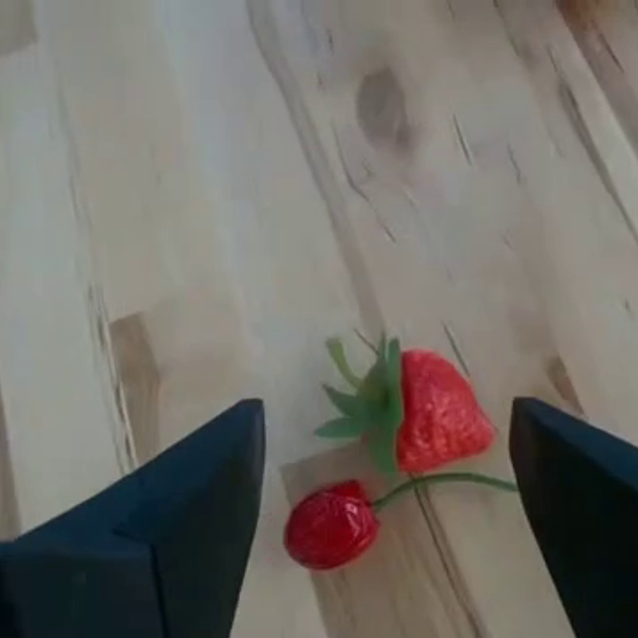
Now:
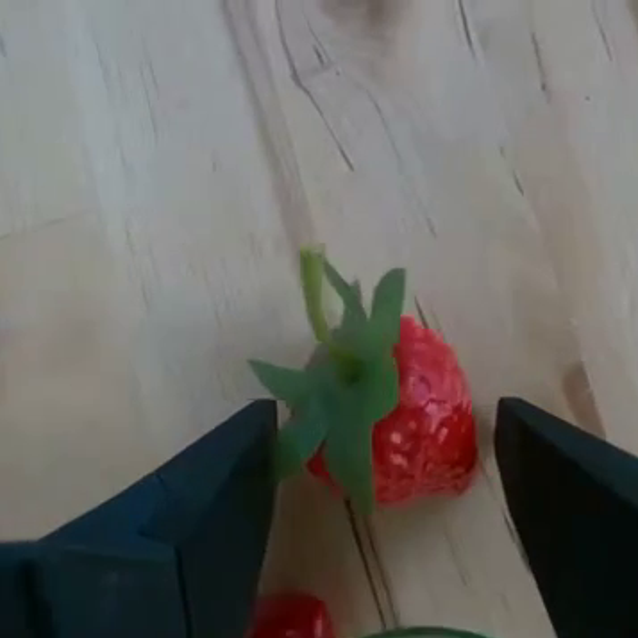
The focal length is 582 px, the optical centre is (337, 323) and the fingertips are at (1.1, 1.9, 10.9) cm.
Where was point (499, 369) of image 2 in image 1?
[503, 366]
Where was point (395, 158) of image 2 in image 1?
[422, 230]
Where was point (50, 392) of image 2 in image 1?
[200, 404]
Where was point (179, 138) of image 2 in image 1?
[277, 228]
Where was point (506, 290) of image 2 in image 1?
[503, 312]
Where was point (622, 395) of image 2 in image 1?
[589, 376]
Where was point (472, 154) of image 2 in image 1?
[474, 224]
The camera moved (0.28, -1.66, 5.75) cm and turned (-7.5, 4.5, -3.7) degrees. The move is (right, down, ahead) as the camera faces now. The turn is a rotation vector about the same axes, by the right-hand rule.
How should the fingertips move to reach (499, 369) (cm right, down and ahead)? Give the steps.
Same point in image 1: (503, 366)
Lens distortion: small
Corrected for the turn = (503, 366) rotated by (7.5, -4.5, 3.7) degrees = (454, 299)
Disparity in y = 299 − 369 = -70 px
Pixels from centre = 299 − 323 = -24 px
Depth = (focal length × move down − pixels from centre × move ahead) ÷ disparity = (582 × (-1.66) − (-24) × 5.75) ÷ (-70) = (-966.12 − (-138)) ÷ (-70) = -828.12 ÷ (-70) = 11.8 cm
Right of the camera = (x − centre x) × depth ÷ focal length = (499 − 337) × 11.8 ÷ 582 = 3.3 cm
Down from the camera = (y − centre y) × depth ÷ focal length = (369 − 323) × 11.8 ÷ 582 = 0.9 cm
From the fingertips = (right, down, depth) − fingertips = (3.3, 0.9, 11.8) − (1.1, 1.9, 10.9) = (2.2, -1.0, 0.9) cm
Between the fingers? maybe
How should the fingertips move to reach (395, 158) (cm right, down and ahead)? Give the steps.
Same point in image 1: (422, 230)
Lens distortion: small
Corrected for the turn = (422, 230) rotated by (7.5, -4.5, 3.7) degrees = (386, 155)
Disparity in x = 386 − 395 = -9 px, too small to triangulate
Depth ≈ 12.1 cm
Right of the camera = (x − centre x) × depth ÷ focal length = (395 − 337) × 12.1 ÷ 582 = 1.2 cm
Down from the camera = (y − centre y) × depth ÷ focal length = (158 − 323) × 12.1 ÷ 582 = -3.4 cm
From the fingertips = (right, down, depth) − fingertips = (1.2, -3.4, 12.1) − (1.1, 1.9, 10.9) = (0.1, -5.3, 1.2) cm
Between the fingers? no
